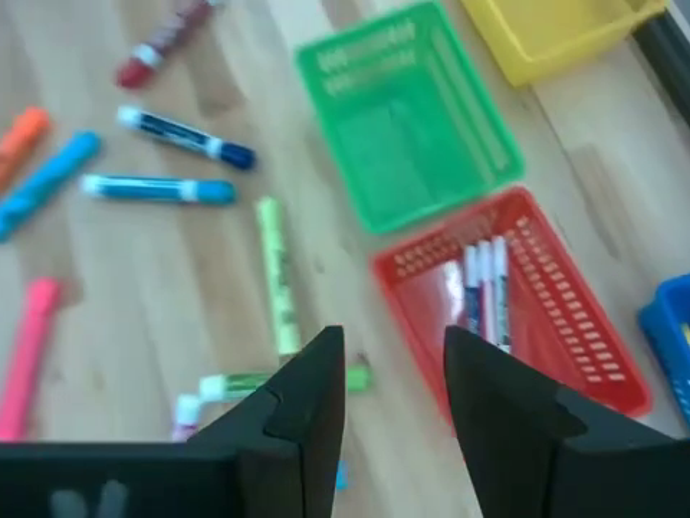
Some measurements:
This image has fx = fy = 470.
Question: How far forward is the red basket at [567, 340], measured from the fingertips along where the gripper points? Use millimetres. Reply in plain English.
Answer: The remaining forward travel before the fingers are even with the red basket at [567, 340] is 185 millimetres.

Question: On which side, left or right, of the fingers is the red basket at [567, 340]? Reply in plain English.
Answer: With respect to the fingers, the red basket at [567, 340] is located on the right.

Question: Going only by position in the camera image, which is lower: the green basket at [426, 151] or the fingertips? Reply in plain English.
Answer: In the camera image, the fingertips appear lower than the green basket at [426, 151].

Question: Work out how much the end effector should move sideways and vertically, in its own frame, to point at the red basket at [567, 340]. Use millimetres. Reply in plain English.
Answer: To line the gripper up with the red basket at [567, 340] in its own frame, it should move 139 millimetres right and 107 millimetres down.

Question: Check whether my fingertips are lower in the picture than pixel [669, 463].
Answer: No.

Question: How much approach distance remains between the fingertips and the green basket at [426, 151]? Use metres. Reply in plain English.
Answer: The along-axis distance from the fingertips to the green basket at [426, 151] works out to 0.282 metres.

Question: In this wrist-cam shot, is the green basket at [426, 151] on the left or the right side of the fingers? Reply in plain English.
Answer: Aligning the TCP with the green basket at [426, 151] requires a shift to the right.

